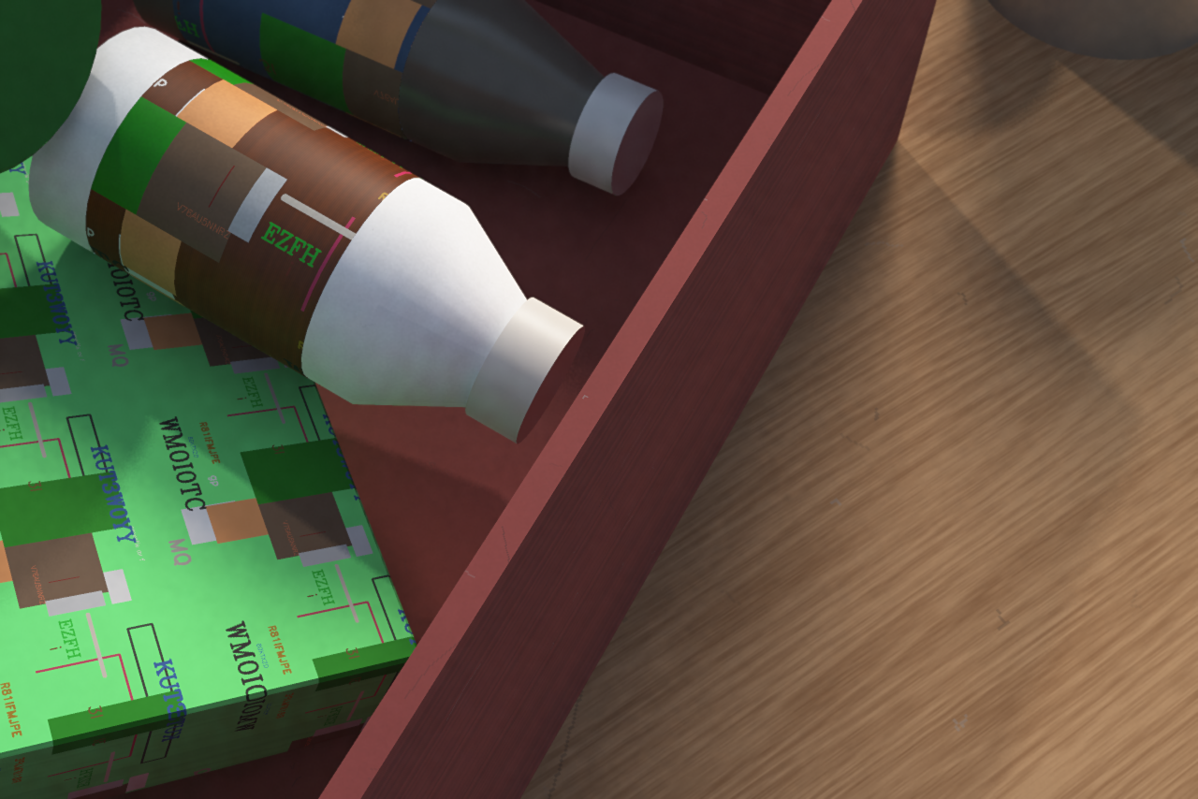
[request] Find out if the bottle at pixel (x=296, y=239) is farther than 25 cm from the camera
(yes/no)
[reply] yes
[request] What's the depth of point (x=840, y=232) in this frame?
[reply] 41.5 cm
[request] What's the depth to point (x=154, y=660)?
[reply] 29.8 cm
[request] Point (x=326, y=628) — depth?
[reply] 31.5 cm
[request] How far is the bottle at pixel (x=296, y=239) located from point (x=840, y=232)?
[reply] 16.6 cm
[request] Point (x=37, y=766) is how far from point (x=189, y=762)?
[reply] 3.6 cm
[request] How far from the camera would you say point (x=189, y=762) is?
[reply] 31.5 cm
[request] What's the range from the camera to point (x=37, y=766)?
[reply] 28.6 cm
